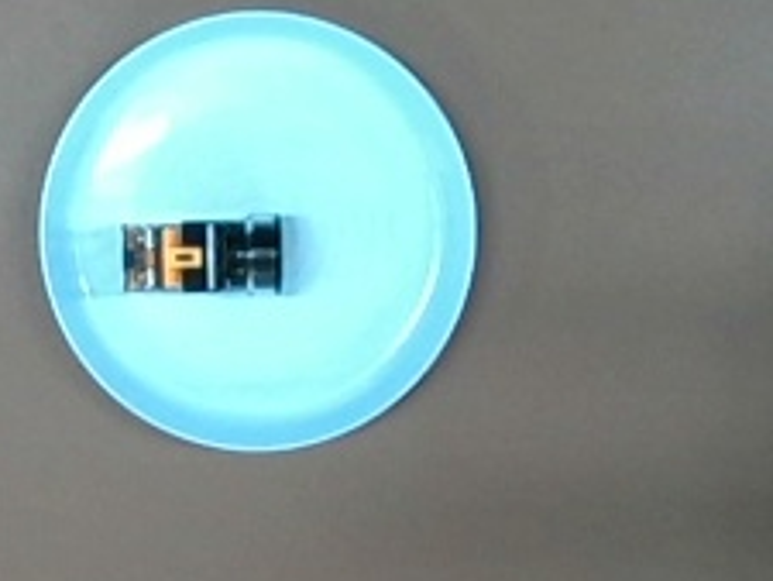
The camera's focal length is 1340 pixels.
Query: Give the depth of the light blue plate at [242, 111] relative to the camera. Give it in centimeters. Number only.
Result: 57.0
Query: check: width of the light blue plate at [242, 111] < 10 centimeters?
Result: no
